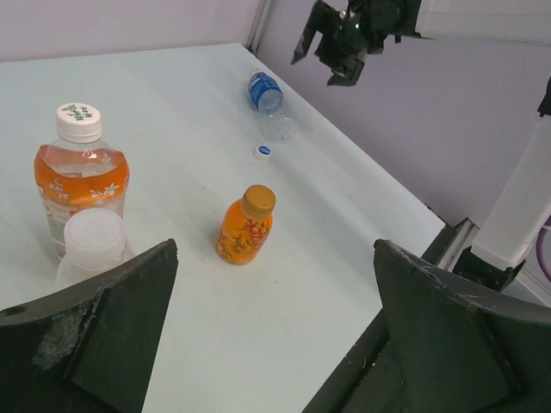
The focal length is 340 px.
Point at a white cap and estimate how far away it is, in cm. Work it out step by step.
Position in the image: (79, 120)
Edge pixels: (78, 103), (78, 143)
Span in pixels = 143 - 103 = 40 px
True span ≈ 3.1 cm
Distance from the camera = focal length * true span / span in pixels = 340 * 3.1 / 40 = 26.4 cm
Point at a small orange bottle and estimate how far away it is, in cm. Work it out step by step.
Position in the image: (247, 223)
Edge pixels: (226, 216), (269, 233)
Span in pixels = sqrt((269 - 226)^2 + (233 - 216)^2) = 46 px
True span ≈ 5.9 cm
Distance from the camera = focal length * true span / span in pixels = 340 * 5.9 / 46 = 43.6 cm
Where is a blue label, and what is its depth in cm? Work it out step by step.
Position in the image: (261, 82)
Edge pixels: (250, 94), (272, 78)
Span in pixels = sqrt((272 - 250)^2 + (94 - 78)^2) = 27 px
True span ≈ 5.7 cm
Distance from the camera = focal length * true span / span in pixels = 340 * 5.7 / 27 = 71.8 cm
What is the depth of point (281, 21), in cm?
88.1
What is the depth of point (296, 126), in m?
0.749
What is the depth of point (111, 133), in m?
0.540
